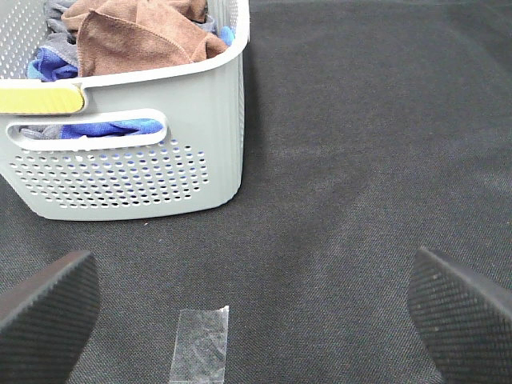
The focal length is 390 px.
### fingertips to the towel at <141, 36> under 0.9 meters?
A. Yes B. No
A

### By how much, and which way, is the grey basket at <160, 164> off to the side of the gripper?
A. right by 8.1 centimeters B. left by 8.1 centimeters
B

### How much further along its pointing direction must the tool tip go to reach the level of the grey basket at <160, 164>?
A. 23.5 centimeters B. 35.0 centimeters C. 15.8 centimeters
A

